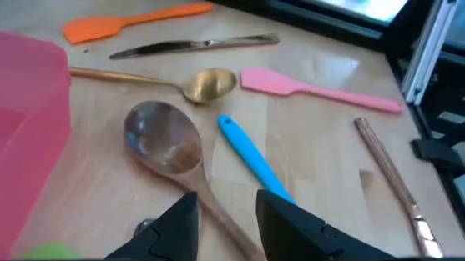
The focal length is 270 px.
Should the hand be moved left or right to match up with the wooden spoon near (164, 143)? Left
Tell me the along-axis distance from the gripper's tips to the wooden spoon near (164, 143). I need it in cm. 10.5 cm
